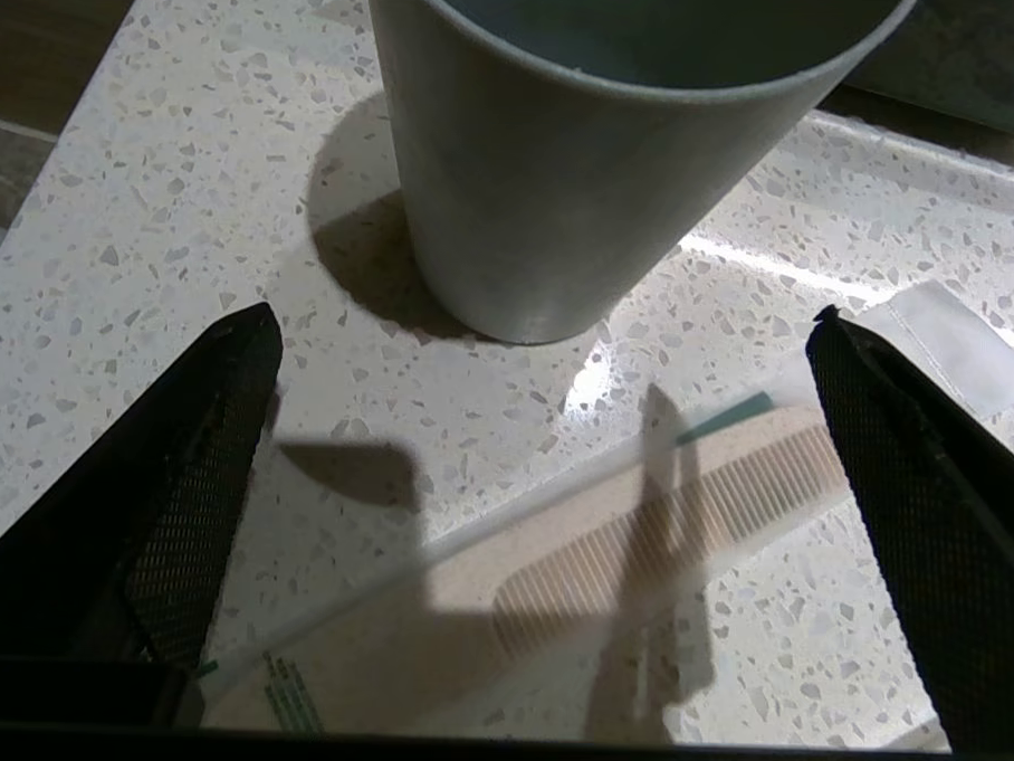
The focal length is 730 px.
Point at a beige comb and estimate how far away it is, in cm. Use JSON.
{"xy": [593, 563], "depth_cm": 17.2}
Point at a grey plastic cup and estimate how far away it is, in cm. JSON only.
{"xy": [524, 139], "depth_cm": 9.2}
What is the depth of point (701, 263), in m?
0.199
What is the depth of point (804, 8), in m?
0.113
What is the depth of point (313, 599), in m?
0.166
